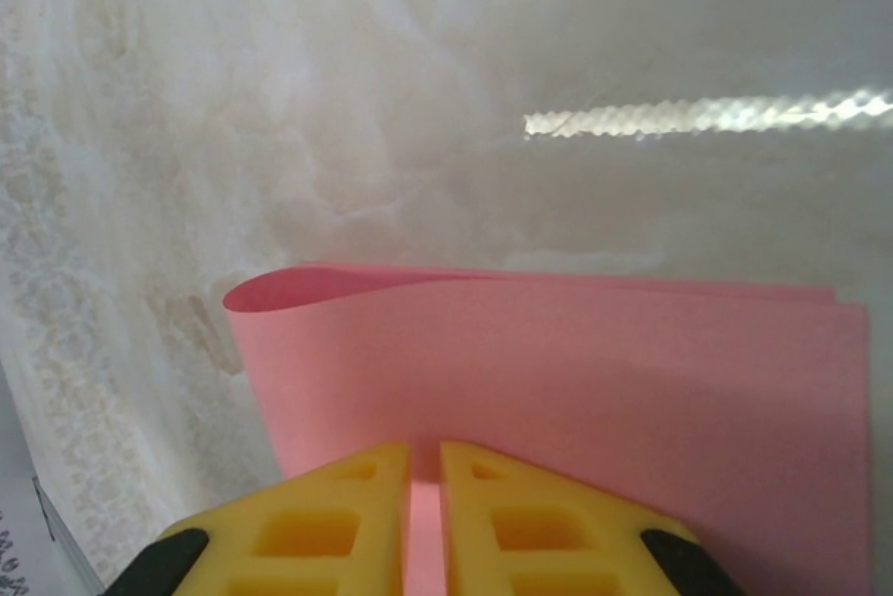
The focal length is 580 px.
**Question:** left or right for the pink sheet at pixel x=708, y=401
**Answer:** Right

